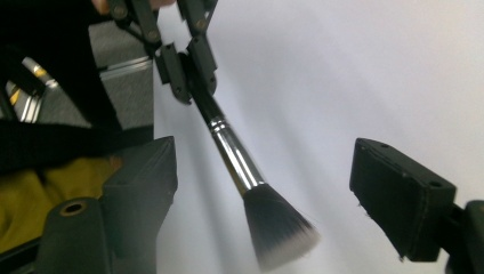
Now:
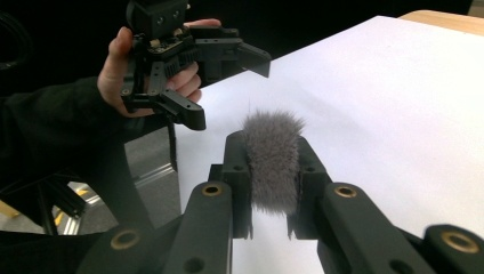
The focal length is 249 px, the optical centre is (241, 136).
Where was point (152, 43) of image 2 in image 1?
out of view
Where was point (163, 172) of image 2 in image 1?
[135, 68]
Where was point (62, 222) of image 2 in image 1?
[19, 101]
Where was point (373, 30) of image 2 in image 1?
out of view
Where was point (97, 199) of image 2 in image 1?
[57, 83]
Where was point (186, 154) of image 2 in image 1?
hidden
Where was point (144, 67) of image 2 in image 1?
out of view
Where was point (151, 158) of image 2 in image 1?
[122, 48]
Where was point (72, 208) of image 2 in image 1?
[31, 87]
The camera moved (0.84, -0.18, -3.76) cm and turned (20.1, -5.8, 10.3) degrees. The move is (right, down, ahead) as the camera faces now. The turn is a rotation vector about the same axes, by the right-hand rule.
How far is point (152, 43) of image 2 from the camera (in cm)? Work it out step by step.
Match in image 1: out of view, so can't triangulate
Estimated depth ≈ 22.6 cm
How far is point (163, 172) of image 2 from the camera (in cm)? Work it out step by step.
Match in image 1: (135, 68)
Lens distortion: small
Corrected for the turn = (135, 68) rotated by (-20.1, 5.8, -10.3) degrees = (163, 174)
Shift in y = 174 - 172 = 2 px, too small to triangulate
Estimated depth ≈ 149.9 cm
